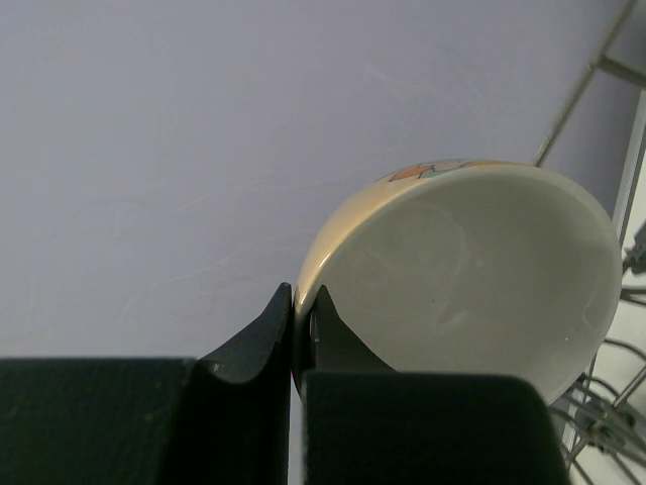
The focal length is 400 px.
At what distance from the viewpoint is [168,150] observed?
0.279 meters

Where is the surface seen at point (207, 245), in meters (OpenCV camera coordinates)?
(-0.082, 0.000, 0.285)

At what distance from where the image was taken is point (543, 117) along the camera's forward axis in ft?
1.110

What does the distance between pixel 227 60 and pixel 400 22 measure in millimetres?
140

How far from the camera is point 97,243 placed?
0.889ft

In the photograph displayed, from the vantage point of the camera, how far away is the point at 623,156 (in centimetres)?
32.4

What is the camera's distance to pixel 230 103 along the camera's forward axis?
287mm

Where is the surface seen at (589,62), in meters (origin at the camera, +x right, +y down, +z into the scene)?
(0.238, -0.162, 0.346)

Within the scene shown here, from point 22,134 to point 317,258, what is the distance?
0.251 m

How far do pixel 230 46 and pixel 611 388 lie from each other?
0.353 m

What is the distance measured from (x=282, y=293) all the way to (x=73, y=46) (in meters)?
0.256

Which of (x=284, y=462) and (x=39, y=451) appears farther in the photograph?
(x=284, y=462)

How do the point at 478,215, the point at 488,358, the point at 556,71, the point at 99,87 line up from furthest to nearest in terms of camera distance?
the point at 556,71 → the point at 99,87 → the point at 488,358 → the point at 478,215

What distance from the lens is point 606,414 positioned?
0.809ft

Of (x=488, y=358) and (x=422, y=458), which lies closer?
(x=422, y=458)

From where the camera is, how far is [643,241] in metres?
0.199

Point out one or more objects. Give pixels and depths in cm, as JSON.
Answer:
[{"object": "cream bowl", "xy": [474, 273], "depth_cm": 16.9}]

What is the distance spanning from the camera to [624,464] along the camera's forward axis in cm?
25.4
